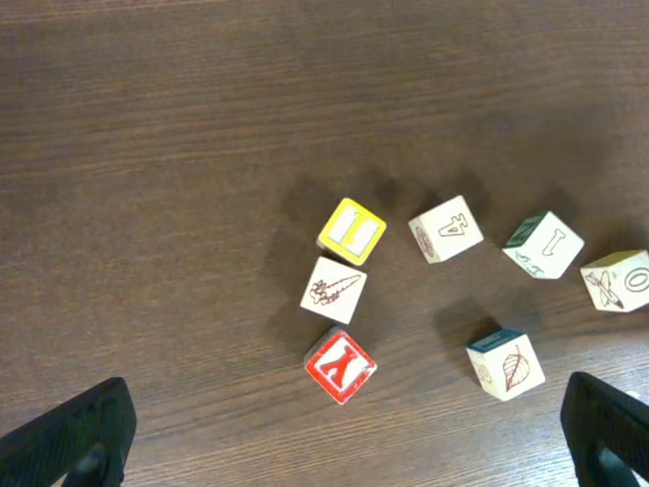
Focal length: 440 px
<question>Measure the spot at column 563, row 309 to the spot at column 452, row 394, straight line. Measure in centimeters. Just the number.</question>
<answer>10</answer>
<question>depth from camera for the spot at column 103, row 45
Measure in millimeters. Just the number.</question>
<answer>288</answer>
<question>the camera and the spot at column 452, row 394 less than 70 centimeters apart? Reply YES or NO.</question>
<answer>YES</answer>
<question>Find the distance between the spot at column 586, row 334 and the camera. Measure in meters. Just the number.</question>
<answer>0.28</answer>
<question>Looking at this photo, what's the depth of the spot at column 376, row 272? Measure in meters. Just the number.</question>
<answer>0.28</answer>
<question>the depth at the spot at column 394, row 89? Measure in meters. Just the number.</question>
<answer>0.29</answer>
